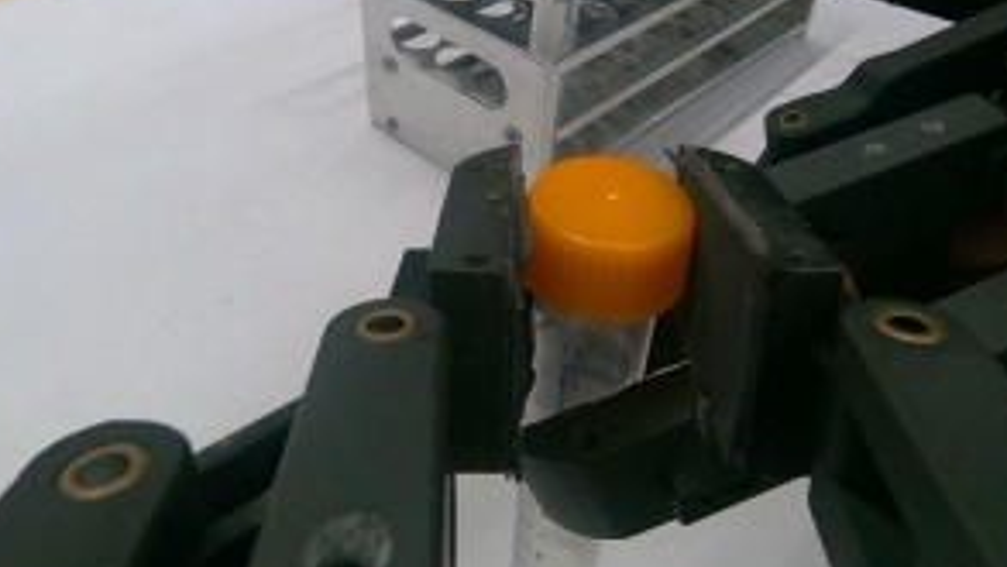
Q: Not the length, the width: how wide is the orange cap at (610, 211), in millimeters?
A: 20 millimeters wide.
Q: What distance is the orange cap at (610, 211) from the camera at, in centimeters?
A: I'd say 10 centimeters.
